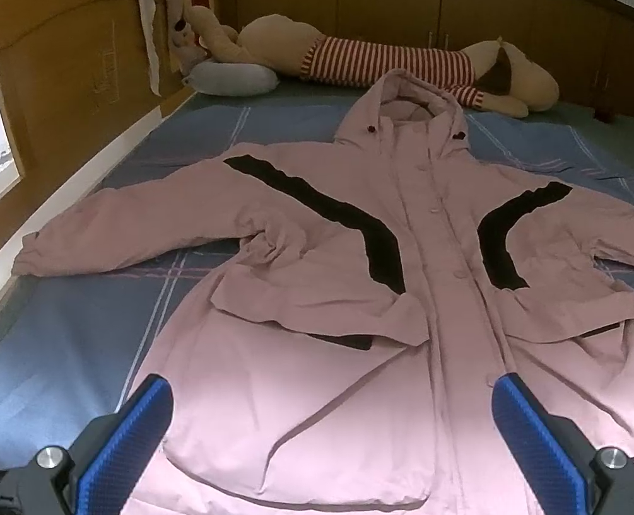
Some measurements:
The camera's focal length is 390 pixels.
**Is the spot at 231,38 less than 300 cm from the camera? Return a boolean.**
True

